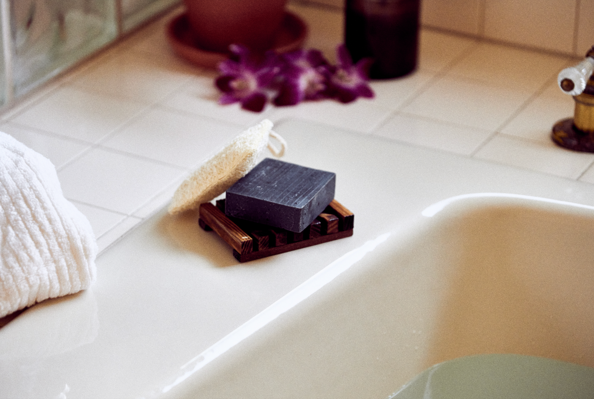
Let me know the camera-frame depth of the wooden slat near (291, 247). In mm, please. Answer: 970 mm
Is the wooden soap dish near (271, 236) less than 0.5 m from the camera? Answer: No
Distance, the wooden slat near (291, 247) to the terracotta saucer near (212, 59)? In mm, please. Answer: 455 mm
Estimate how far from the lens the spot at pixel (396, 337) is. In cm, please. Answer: 101.2 cm
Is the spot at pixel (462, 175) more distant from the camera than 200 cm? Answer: No
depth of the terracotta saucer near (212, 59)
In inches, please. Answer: 53.7 in
